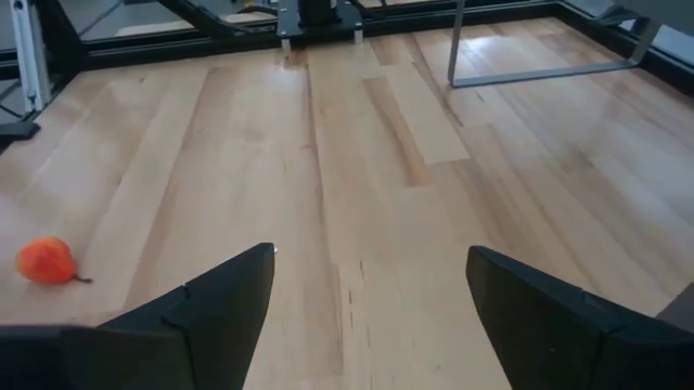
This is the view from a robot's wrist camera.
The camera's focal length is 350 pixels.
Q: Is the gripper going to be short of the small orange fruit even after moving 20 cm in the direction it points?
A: no
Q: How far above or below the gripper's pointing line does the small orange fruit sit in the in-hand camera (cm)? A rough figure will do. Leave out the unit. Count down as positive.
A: 7
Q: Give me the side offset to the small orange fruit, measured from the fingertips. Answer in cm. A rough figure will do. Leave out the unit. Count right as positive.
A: -21
